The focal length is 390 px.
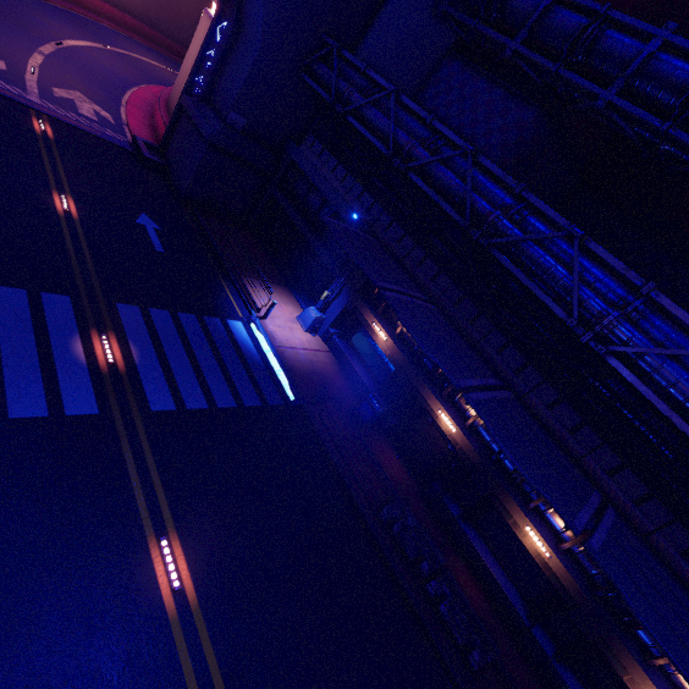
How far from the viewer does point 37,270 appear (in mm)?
12332

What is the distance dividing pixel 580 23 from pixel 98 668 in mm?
24416

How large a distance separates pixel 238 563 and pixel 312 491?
3539 mm

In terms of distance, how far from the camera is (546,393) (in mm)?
13236

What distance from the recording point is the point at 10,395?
9163 millimetres

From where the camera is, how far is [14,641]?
636cm

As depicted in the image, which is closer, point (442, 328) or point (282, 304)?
point (442, 328)

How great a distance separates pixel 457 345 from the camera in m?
13.3

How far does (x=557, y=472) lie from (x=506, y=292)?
6.78 metres

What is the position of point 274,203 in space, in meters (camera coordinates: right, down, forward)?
(-4.29, -8.63, 24.35)

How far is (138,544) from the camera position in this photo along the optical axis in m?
8.50

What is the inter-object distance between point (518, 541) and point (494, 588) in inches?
73.6

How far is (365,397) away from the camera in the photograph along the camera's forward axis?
716 inches

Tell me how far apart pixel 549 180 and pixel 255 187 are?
54.1ft

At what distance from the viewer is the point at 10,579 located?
6.88 m

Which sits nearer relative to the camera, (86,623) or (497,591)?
(86,623)

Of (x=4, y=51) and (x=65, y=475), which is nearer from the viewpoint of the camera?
(x=65, y=475)

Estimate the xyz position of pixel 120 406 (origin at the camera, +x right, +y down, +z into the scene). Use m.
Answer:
(-6.09, 1.69, 10.67)

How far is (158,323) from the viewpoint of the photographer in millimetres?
13932

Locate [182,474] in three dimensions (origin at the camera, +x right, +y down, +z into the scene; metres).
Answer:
(-4.29, 3.46, 10.32)

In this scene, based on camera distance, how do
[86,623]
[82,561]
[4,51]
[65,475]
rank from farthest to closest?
[4,51] → [65,475] → [82,561] → [86,623]

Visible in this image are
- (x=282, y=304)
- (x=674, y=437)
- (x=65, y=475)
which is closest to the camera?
(x=65, y=475)

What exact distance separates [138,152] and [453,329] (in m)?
20.7
